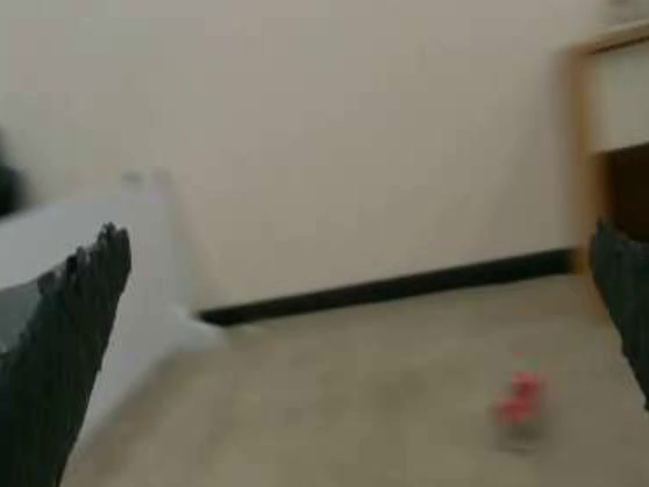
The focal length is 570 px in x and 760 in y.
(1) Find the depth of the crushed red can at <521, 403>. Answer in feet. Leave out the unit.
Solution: 3.1
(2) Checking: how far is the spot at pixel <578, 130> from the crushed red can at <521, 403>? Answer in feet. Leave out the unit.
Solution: 1.8
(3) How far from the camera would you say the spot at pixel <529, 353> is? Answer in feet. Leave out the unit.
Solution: 3.9
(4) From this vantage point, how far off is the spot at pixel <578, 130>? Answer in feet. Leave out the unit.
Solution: 4.1
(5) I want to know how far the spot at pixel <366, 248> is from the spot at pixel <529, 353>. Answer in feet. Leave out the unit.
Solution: 1.9
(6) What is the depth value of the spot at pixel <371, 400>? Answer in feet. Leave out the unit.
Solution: 3.8
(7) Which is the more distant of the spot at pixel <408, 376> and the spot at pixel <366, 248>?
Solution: spot at pixel <366, 248>
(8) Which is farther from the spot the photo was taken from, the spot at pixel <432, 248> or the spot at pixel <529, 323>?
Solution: spot at pixel <432, 248>
